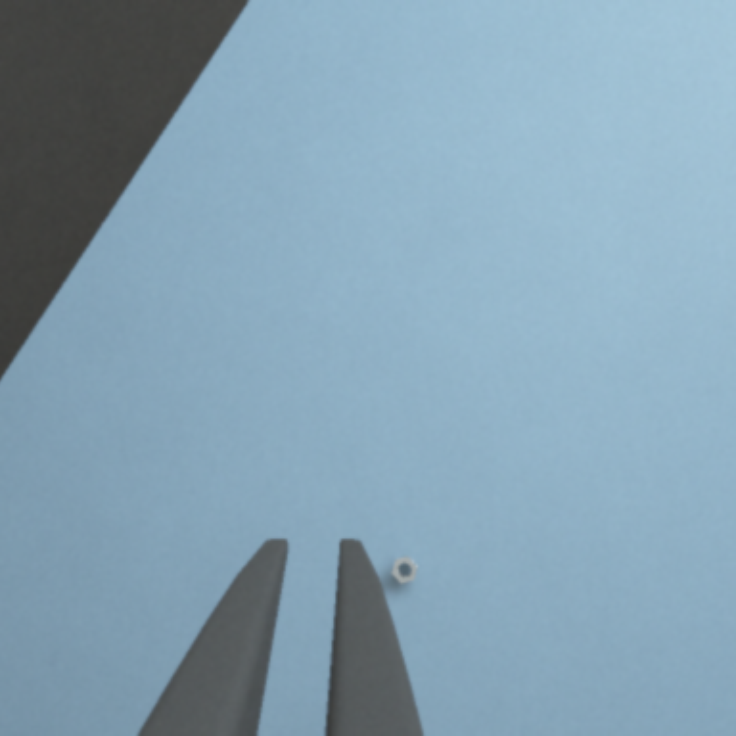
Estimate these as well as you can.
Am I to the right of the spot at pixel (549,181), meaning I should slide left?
No.
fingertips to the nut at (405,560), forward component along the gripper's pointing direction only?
20.7 cm.
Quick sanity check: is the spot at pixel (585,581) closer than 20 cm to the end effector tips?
No.
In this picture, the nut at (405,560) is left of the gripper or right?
Right.
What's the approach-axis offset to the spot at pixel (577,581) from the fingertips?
19.7 cm.
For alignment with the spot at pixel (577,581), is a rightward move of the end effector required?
Yes.
